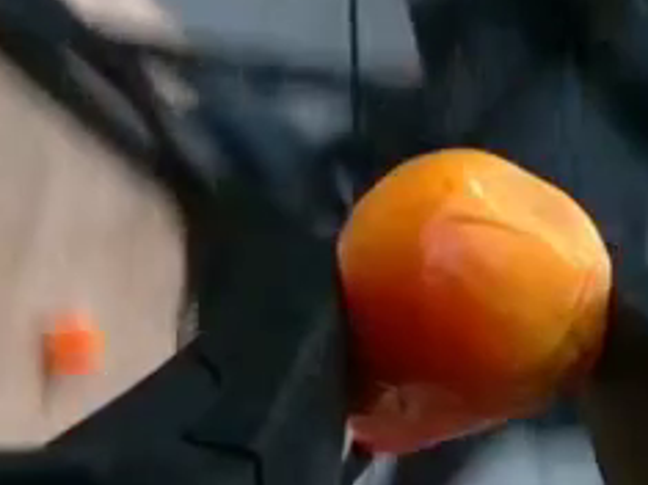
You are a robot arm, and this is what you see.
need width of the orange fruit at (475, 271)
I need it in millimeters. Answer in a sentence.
The physical width of the orange fruit at (475, 271) comes out to 27 mm.

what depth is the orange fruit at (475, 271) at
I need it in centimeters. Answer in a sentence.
The orange fruit at (475, 271) has a depth from the camera of 8.8 cm.

